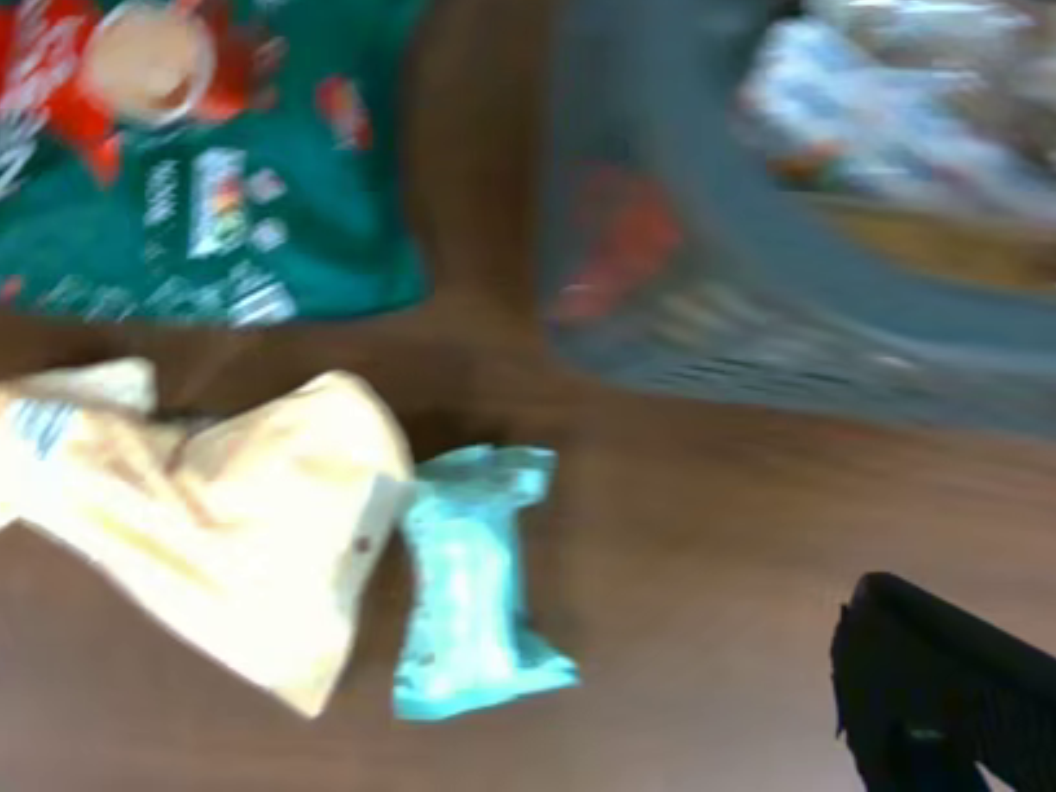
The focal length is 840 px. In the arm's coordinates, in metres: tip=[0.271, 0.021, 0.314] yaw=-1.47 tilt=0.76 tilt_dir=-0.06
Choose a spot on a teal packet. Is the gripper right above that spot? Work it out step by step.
Teal packet: pixel (477, 661)
Where the gripper would land: (336, 588)
Gap right in the picture ≈ 0.062 m
Gap up in the picture ≈ -0.030 m
Picture right, in the arm's axes = (cos(yaw), sin(yaw)) = (cos(-1.47), sin(-1.47)) = (0.101, -0.995)
Picture up, in the arm's axes = (-sin(yaw), cos(yaw)) = (0.995, 0.101)
Move = gap right × picture right + gap up × picture up = 0.062 × (0.101, -0.995) + (-0.030) × (0.995, 0.101) = (-0.024, -0.065) m
New position = tip + move = (0.271, 0.021) + (-0.024, -0.065) = (0.247, -0.044) m
Distance to move = √((-0.024)² + (-0.065)²) = 0.069 m
Lined up (within 0.02 m)? 0.069 ≥ 0.02, so no
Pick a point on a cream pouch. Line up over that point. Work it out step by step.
Cream pouch: pixel (231, 518)
Where the gripper would land: (336, 588)
Gap right in the picture ≈ -0.047 m
Gap up in the picture ≈ 0.029 m
Picture right, in the arm's axes = (cos(yaw), sin(yaw)) = (cos(-1.47), sin(-1.47)) = (0.101, -0.995)
Picture up, in the arm's axes = (-sin(yaw), cos(yaw)) = (0.995, 0.101)
Move = gap right × picture right + gap up × picture up = -0.047 × (0.101, -0.995) + 0.029 × (0.995, 0.101) = (0.024, 0.050) m
New position = tip + move = (0.271, 0.021) + (0.024, 0.050) = (0.295, 0.071) m
Distance to move = √(0.024² + 0.050²) = 0.055 m
Lined up before moving (within 0.02 m)? 0.055 ≥ 0.02, so no
